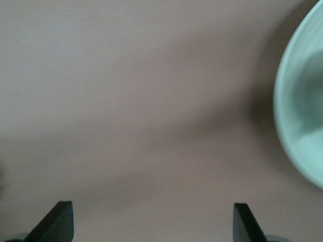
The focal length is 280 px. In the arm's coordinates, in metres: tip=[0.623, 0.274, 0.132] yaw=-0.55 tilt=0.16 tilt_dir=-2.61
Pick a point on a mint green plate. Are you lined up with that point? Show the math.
Mint green plate: at (314, 151)
Going straight down, the gripper lands at: (171, 134)
Gap right in the picture: about 0.144 m
Gap up in the picture: about -0.010 m
Picture right, in the arm's axes = (cos(yaw), sin(yaw)) = (cos(-0.55), sin(-0.55)) = (0.853, -0.523)
Picture up, in the arm's axes = (-sin(yaw), cos(yaw)) = (0.523, 0.853)
Move = gap right * picture right + gap up * picture up = 0.144 * (0.853, -0.523) + (-0.010) * (0.523, 0.853) = (0.118, -0.084) m
Goal = tip + move = (0.623, 0.274) + (0.118, -0.084) = (0.741, 0.190) m
Length of the move = sqrt(0.118^2 + (-0.084)^2) = 0.145 m
Lined up (within 0.02 m)? 0.145 >= 0.02, so no
